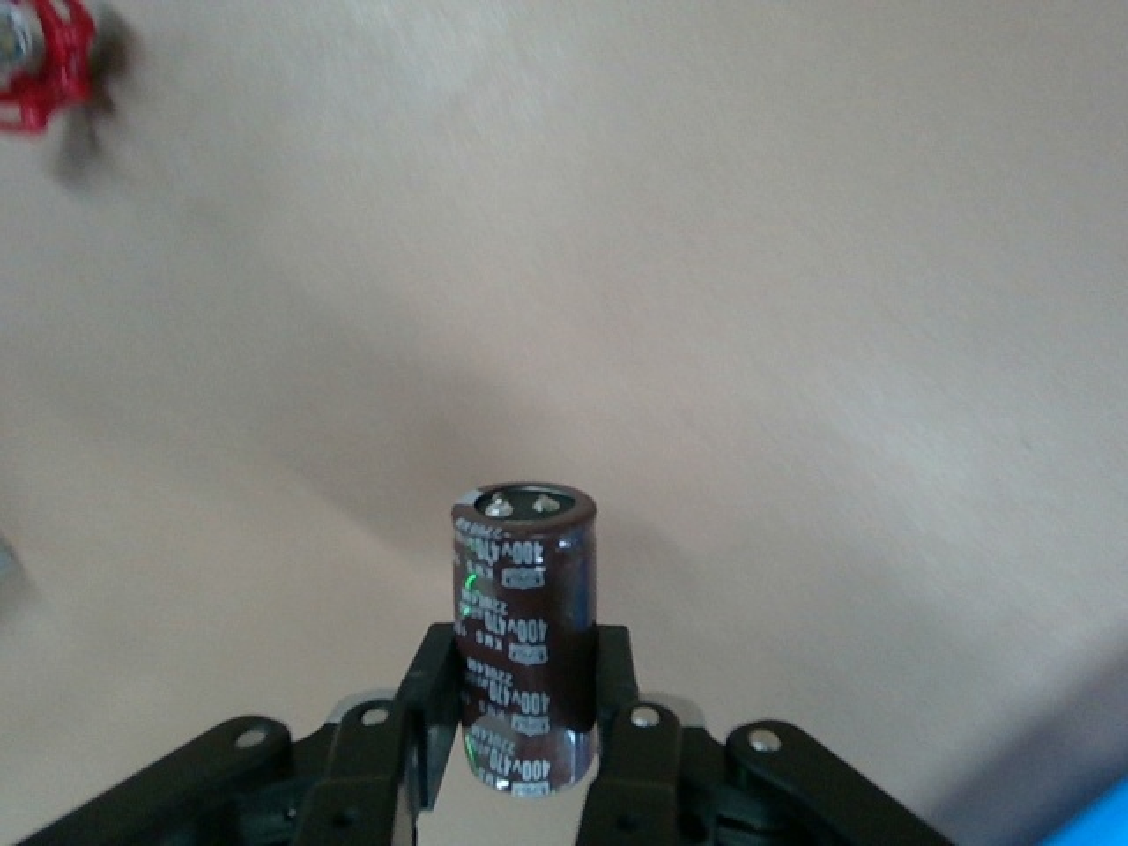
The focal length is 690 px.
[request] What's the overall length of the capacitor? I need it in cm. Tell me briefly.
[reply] Around 6.6 cm, longest side.
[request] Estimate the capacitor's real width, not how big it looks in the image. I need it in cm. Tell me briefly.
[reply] Approximately 3.0 cm.
